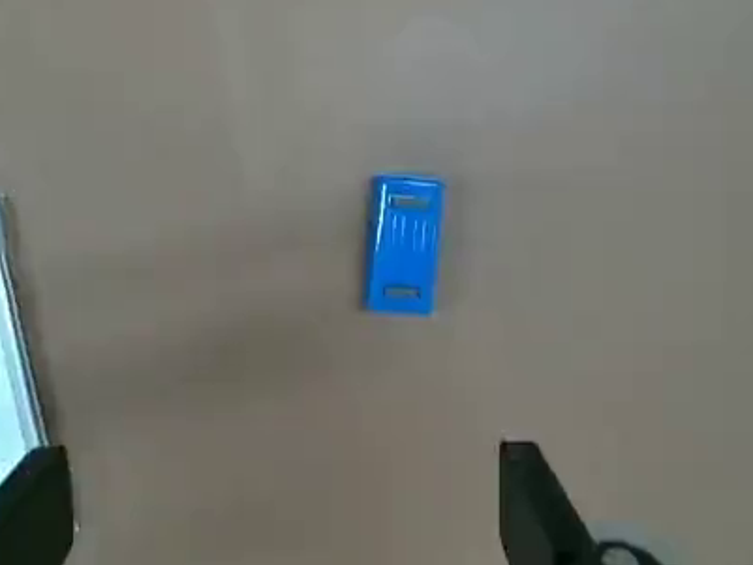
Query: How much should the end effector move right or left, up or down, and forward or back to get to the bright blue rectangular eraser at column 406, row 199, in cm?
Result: 6.5 to the right; 0.2 up; 40.8 forward
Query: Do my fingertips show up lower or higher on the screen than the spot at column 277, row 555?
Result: higher
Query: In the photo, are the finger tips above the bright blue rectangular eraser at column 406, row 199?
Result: no
